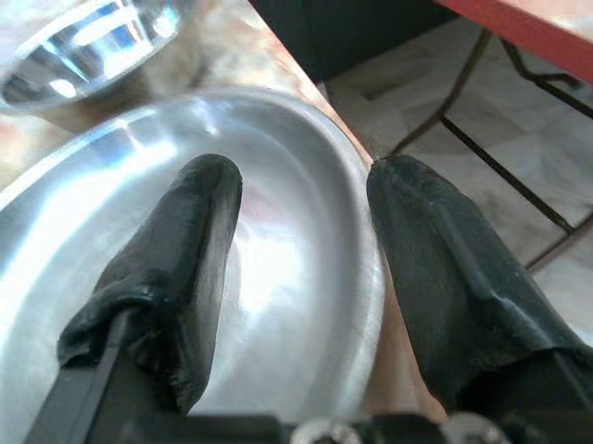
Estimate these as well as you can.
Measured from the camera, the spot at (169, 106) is 17.6 cm away.
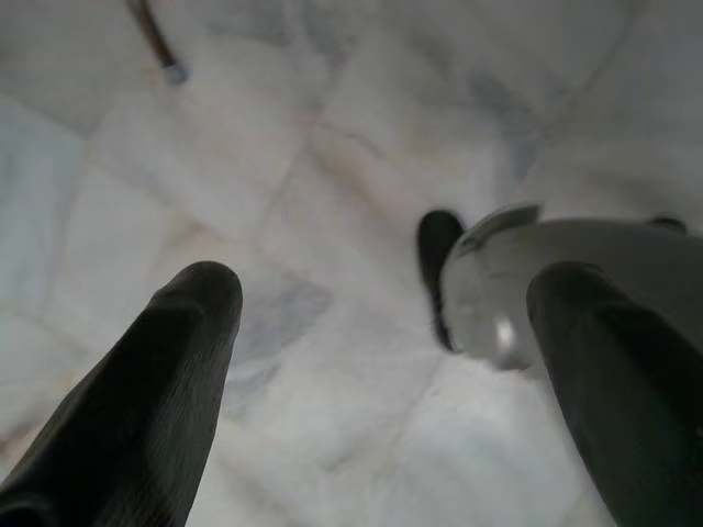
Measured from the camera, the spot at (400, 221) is 58.6 cm away.
